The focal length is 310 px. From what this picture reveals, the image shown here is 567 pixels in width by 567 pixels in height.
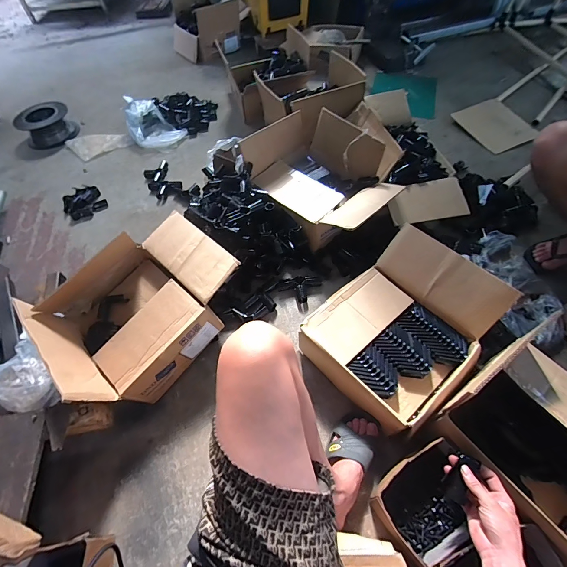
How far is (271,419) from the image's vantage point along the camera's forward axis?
419mm

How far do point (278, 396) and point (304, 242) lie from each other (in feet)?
2.176

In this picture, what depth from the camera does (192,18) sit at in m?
1.710

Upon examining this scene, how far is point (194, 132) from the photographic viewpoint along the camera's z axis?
4.805 feet

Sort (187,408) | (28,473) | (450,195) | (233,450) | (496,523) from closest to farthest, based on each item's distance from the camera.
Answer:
(233,450) → (496,523) → (28,473) → (187,408) → (450,195)

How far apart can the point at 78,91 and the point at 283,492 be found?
7.255ft

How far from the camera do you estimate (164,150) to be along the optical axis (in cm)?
139.9

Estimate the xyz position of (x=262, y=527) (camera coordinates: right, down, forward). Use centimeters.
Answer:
(-2.7, 31.1, 39.7)

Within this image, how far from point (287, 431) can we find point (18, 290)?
1.040 meters

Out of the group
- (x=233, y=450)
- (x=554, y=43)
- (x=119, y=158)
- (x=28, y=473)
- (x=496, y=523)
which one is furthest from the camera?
(x=554, y=43)

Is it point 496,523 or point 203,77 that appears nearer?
point 496,523

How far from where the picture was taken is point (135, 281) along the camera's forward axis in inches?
35.26

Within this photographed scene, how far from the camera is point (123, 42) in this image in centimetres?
205.9

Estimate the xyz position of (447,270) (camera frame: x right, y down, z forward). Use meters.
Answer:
(0.388, -0.031, 0.740)

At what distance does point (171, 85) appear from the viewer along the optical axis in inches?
68.49

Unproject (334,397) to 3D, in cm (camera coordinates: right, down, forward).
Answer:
(12.7, 28.7, 78.5)

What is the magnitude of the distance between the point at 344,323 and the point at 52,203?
48.89 inches

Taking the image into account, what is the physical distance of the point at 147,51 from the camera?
1950mm

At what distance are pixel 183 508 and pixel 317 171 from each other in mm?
1052

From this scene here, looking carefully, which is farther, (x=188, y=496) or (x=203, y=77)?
(x=203, y=77)

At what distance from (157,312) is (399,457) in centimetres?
65.4

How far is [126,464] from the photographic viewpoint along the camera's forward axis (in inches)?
28.53
